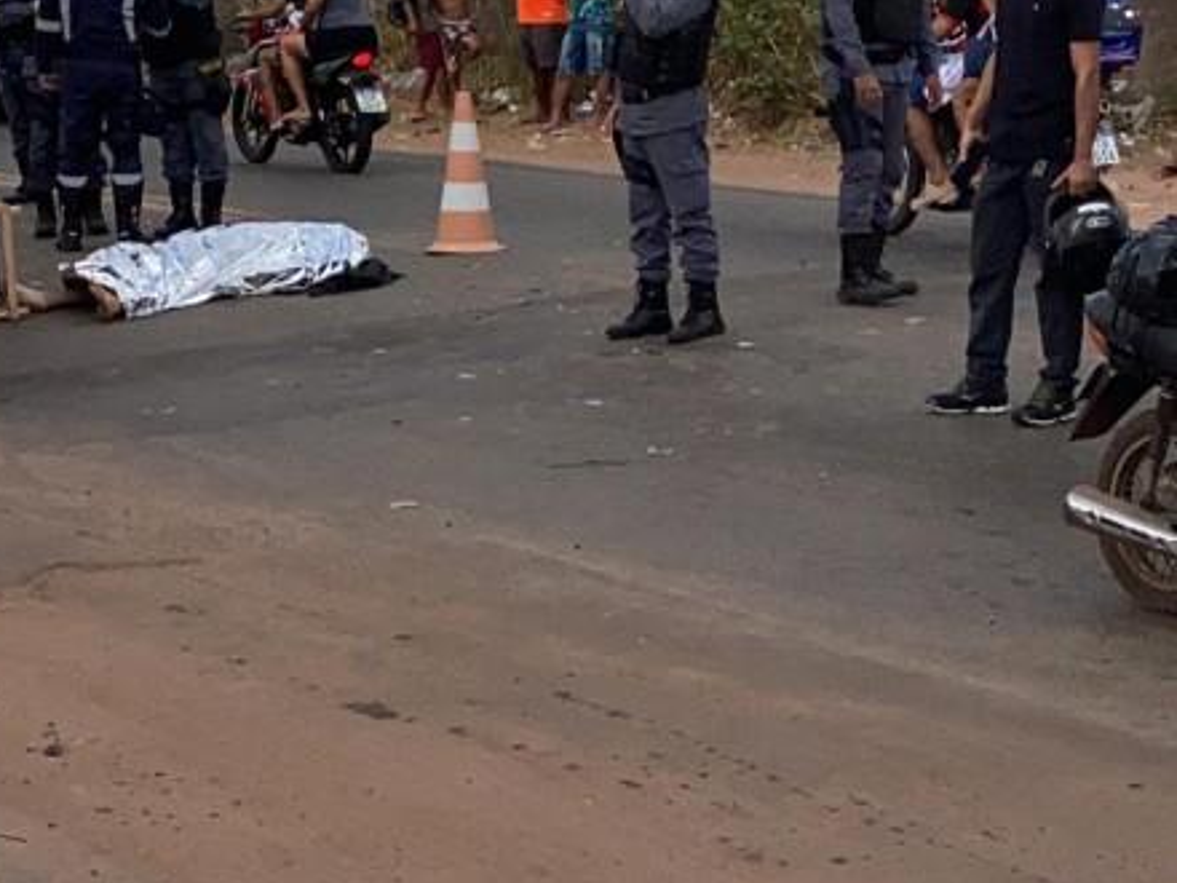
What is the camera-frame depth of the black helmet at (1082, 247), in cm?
714.1
